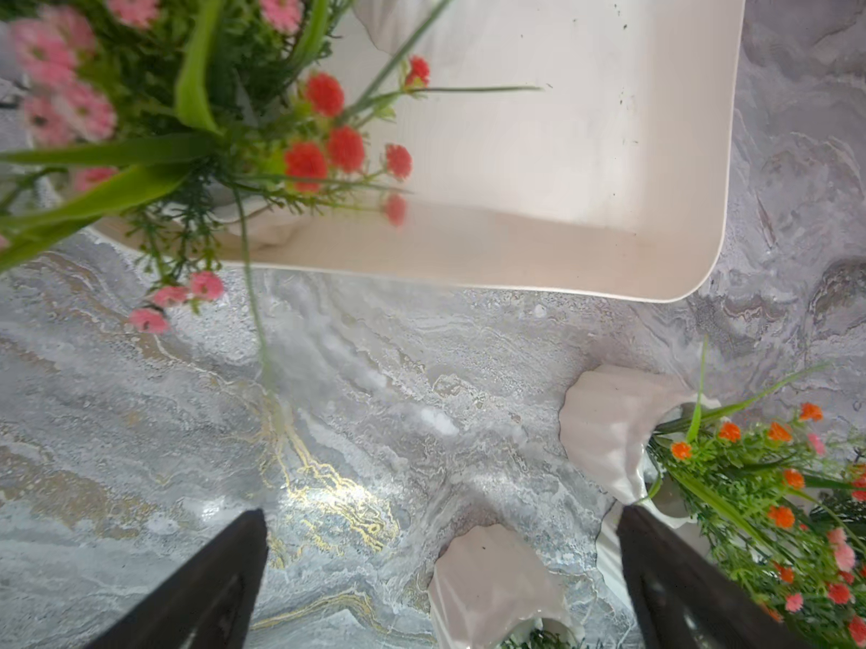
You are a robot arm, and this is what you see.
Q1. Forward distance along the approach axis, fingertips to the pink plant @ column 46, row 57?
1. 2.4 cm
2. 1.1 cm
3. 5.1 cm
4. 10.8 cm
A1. 1. 2.4 cm

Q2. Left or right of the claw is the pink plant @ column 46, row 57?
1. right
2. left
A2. 2. left

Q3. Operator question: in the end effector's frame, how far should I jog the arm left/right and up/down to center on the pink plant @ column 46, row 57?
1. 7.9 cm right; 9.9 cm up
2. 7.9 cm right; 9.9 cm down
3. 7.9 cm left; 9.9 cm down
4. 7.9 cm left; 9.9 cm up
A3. 4. 7.9 cm left; 9.9 cm up

